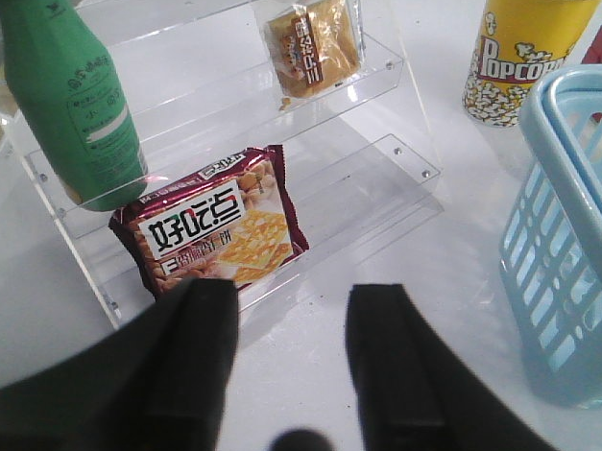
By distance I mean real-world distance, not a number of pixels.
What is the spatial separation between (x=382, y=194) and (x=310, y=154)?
0.101 metres

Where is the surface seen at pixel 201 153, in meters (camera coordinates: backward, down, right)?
(-0.561, -0.087, -0.120)

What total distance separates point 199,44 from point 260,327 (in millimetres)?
471

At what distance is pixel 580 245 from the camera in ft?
0.905

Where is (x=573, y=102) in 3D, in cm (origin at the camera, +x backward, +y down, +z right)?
(-35.9, -9.4, 20.8)

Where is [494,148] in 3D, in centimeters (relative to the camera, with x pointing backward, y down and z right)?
(-56.7, -9.3, 23.3)

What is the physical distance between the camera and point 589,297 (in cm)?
31.0

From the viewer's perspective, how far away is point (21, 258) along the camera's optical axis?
18.40 inches

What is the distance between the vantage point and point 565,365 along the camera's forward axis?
1.162ft

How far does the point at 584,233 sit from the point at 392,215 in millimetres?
241

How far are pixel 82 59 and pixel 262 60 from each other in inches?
16.69

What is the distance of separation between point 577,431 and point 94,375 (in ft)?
1.344

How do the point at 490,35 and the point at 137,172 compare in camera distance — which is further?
the point at 490,35

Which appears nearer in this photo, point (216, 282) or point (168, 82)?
point (216, 282)

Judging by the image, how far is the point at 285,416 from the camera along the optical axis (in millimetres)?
379

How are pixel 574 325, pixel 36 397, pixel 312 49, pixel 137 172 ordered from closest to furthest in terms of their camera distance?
pixel 36 397
pixel 574 325
pixel 137 172
pixel 312 49

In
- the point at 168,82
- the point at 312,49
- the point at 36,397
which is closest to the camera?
the point at 36,397

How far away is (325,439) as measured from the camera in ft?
1.212

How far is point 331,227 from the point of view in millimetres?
494

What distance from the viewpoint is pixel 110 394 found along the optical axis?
0.071m

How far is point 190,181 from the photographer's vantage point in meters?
0.363

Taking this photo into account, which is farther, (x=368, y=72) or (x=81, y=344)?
(x=368, y=72)

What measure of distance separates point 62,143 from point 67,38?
7.0cm
